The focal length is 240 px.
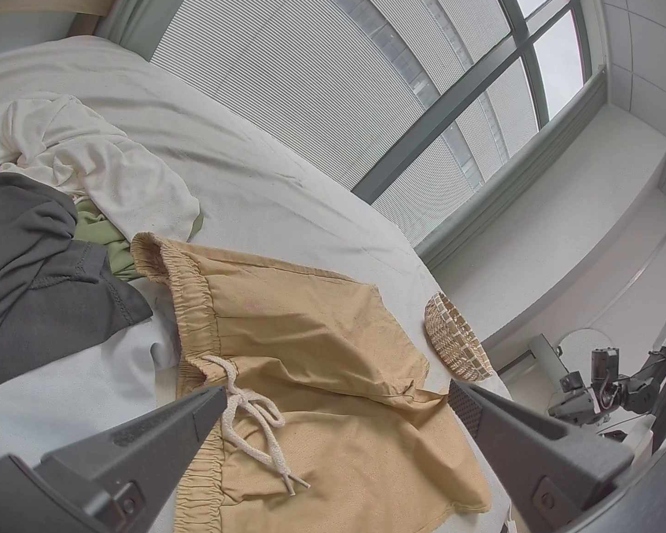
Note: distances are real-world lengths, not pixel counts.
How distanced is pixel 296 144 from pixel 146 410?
4.193ft

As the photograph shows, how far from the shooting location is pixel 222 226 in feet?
1.07

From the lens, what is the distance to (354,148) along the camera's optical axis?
1297mm

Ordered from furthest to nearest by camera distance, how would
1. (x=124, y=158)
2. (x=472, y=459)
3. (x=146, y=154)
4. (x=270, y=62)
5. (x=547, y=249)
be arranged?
(x=547, y=249), (x=270, y=62), (x=472, y=459), (x=146, y=154), (x=124, y=158)

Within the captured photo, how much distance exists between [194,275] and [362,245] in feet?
1.92

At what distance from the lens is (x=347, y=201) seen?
1.03m

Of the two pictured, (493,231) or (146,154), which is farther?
(493,231)

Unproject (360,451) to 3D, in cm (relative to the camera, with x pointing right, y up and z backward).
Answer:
(3.0, -20.0, -21.7)

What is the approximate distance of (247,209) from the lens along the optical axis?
1.314 ft

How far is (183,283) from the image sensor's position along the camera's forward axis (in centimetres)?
15.8

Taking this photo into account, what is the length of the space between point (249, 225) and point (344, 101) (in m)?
1.07

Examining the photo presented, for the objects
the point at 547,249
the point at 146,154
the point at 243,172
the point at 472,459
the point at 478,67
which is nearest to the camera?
the point at 146,154

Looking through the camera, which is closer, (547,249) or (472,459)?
(472,459)

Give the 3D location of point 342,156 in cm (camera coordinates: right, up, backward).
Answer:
(5.6, 63.8, -130.8)

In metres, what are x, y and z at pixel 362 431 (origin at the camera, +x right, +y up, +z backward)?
(0.034, -0.187, -0.237)

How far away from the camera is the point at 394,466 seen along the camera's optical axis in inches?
9.14

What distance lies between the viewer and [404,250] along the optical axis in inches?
47.06

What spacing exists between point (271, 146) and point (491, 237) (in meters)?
1.82

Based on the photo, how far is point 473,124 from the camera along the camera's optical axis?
49.79 inches

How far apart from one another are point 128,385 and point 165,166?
0.27m

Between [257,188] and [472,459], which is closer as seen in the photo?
[472,459]

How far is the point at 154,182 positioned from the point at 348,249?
0.45 m

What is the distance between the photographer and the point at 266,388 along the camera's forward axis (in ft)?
0.62
